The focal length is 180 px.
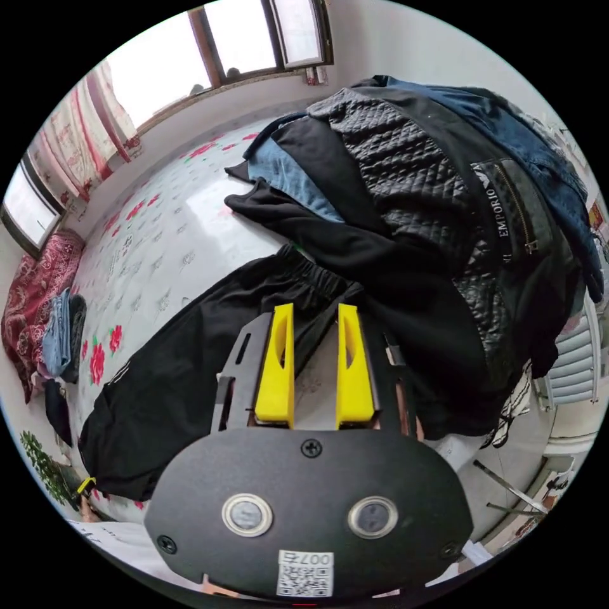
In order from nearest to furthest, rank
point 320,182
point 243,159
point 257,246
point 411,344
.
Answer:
1. point 411,344
2. point 320,182
3. point 257,246
4. point 243,159

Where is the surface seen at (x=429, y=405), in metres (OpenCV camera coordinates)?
(0.153, 0.117, 0.172)

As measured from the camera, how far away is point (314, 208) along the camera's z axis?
1.021 feet

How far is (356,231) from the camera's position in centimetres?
23.2

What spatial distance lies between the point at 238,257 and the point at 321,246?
19.0 centimetres

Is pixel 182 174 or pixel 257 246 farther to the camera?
pixel 182 174

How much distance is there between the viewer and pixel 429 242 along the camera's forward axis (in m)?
0.170

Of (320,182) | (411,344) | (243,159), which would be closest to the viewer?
(411,344)

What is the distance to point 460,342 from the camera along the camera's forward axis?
0.149 m

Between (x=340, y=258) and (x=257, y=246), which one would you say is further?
(x=257, y=246)

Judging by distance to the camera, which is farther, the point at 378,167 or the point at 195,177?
the point at 195,177

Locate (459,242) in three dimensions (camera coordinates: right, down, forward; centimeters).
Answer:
(18.7, -8.3, 16.0)

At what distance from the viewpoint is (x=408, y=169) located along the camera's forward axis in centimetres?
16.9

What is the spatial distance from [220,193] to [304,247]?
432 millimetres

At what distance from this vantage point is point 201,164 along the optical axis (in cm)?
64.5

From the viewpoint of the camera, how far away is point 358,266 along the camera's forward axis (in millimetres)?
220

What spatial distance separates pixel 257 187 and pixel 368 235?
1.156 feet

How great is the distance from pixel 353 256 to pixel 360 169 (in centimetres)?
14.0

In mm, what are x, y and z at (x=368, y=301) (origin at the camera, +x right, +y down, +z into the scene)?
(83, -13, 228)

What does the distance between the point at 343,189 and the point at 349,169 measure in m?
0.036

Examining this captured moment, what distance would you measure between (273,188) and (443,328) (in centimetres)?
45.0

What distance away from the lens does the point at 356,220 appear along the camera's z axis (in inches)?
9.60

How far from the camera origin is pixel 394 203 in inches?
7.56
